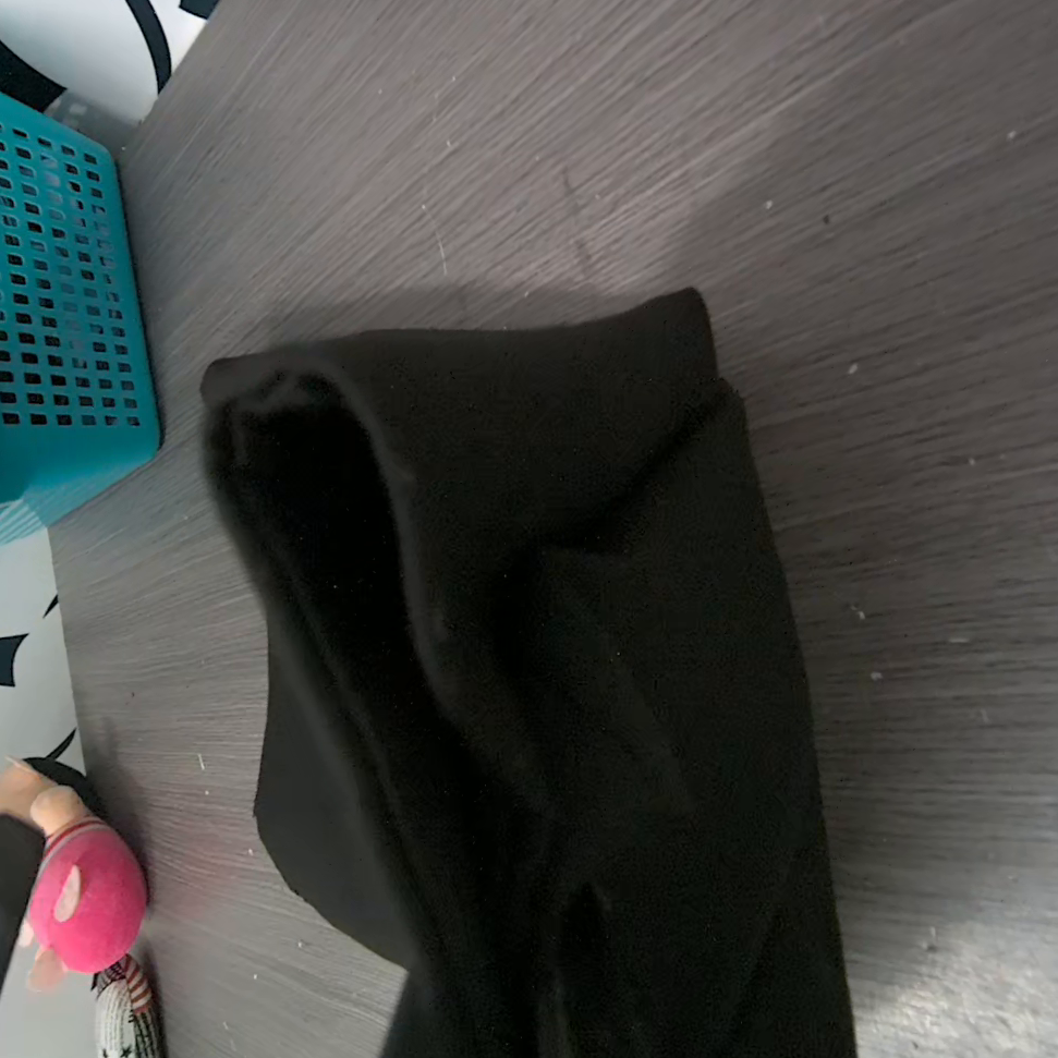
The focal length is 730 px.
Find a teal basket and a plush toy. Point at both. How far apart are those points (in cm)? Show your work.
Teal basket: pixel (31, 193), depth: about 42.4 cm
Plush toy: pixel (88, 901), depth: about 49.2 cm
Gap across the image: about 42.2 cm
Depth gap = 49.2 - 42.4 = 6.8 cm
Straight-line distance = sqrt(gap across the image^2 + depth gap^2) = sqrt(42.2^2 + 6.8^2) = 42.7 cm
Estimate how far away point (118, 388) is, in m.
0.440
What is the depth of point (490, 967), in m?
0.071
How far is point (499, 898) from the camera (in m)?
0.077
